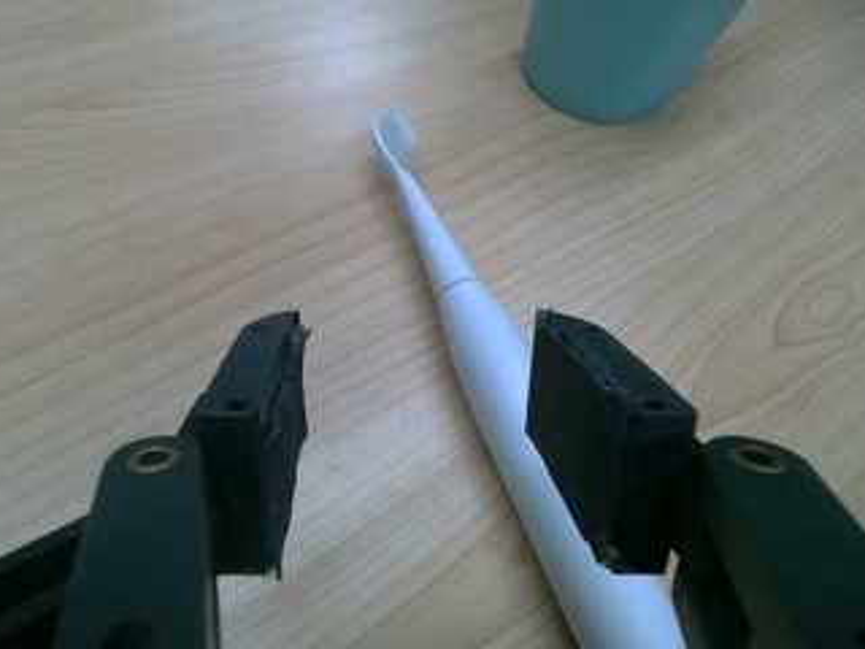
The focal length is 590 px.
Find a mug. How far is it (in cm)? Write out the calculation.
Position in the image: (612, 55)
Edges: (523, 62), (701, 62)
Apparent size = 701 - 523 = 178 px
Physical size ~ 7.2 cm
Distance = focal length * physical size / apparent size = 590 * 7.2 / 178 = 23.9 cm
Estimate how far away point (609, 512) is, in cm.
7.5
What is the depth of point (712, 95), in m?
0.28
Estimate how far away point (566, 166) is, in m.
0.24
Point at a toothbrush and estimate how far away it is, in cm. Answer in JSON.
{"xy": [447, 271], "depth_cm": 19.3}
